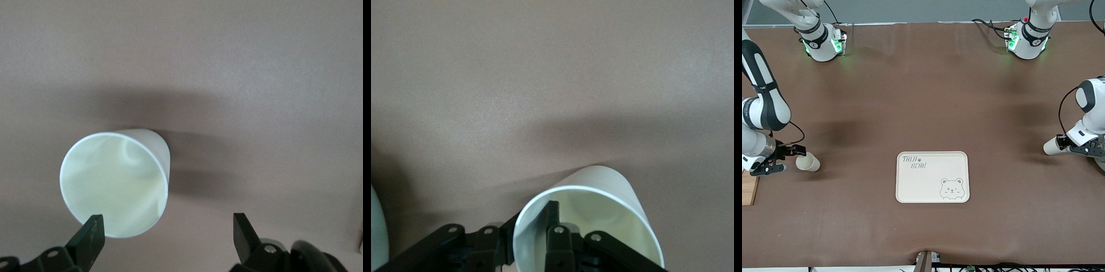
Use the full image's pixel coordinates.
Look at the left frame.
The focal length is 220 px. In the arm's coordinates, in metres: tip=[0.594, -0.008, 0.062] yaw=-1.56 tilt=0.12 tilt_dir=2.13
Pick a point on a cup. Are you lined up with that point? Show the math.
Cup: pixel (115, 184)
Going straight down, the gripper lands at: (177, 184)
Error right in the picture ≈ -0.053 m
Error up in the picture ≈ 0.011 m
Picture right, in the arm's axes = (cos(yaw), sin(yaw)) = (cos(-1.56), sin(-1.56)) = (0.011, -1.000)
Picture up, in the arm's axes = (-sin(yaw), cos(yaw)) = (1.000, 0.011)
Move = error right × picture right + error up × picture up = -0.053 × (0.011, -1.000) + 0.011 × (1.000, 0.011) = (0.010, 0.053) m
Target = tip + move = (0.594, -0.008) + (0.010, 0.053) = (0.604, 0.045) m
Length of the move = √(0.010² + 0.053²) = 0.054 m
Lined up (within 0.02 m)? 0.054 ≥ 0.02, so no
